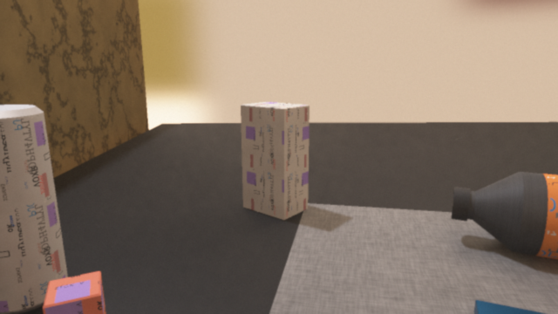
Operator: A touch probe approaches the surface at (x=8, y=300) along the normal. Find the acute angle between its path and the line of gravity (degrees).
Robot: 90°
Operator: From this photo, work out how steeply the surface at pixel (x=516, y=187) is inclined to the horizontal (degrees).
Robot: 45°
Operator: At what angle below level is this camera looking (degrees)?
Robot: 13°
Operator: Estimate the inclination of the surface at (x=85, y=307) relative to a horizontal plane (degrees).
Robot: 90°
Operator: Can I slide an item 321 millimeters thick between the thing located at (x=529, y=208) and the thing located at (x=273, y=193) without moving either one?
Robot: no
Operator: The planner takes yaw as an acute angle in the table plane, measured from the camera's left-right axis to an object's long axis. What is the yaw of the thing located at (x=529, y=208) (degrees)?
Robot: 25°
